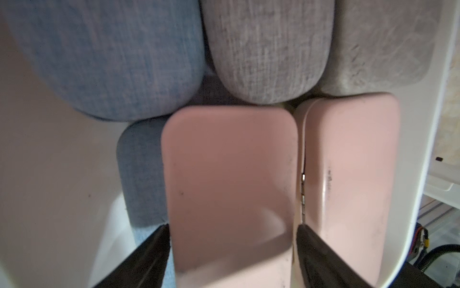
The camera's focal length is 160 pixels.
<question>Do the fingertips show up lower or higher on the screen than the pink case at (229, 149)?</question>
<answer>The fingertips are lower in the frame.</answer>
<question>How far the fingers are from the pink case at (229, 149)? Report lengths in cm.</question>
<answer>It measures 5.4 centimeters.</answer>
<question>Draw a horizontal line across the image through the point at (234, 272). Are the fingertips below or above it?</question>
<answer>In the image, the fingertips are above the point at (234, 272).</answer>
